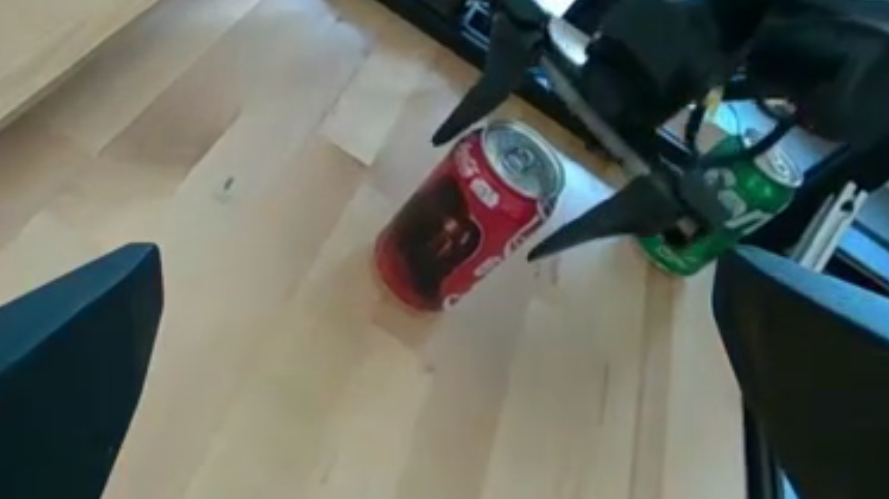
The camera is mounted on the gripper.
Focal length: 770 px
Which is closer to the camera if you compare the green can at (754, 184) and the red Coca-Cola can at (481, 203)? -> The red Coca-Cola can.
What's the actual width across the red Coca-Cola can at (481, 203)? No need to be exact. -> About 60 millimetres.
For the log: distance between the red Coca-Cola can at (481, 203) and the green can at (754, 184)? No need to be exact. -> About 262 millimetres.
